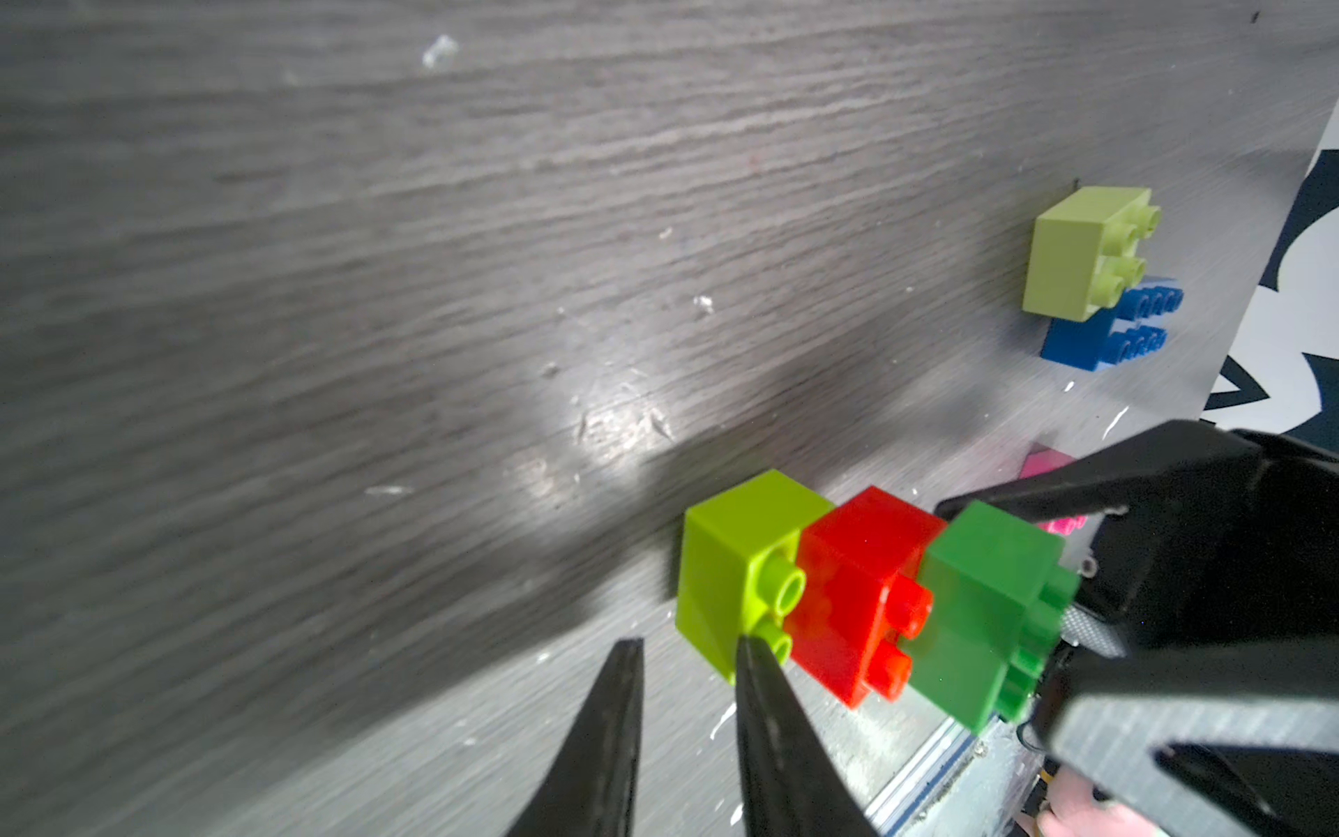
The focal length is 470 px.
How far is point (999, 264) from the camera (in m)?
0.15
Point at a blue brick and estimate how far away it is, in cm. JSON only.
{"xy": [1109, 326], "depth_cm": 16.9}
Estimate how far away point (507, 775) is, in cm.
10.5
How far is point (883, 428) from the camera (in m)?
0.14
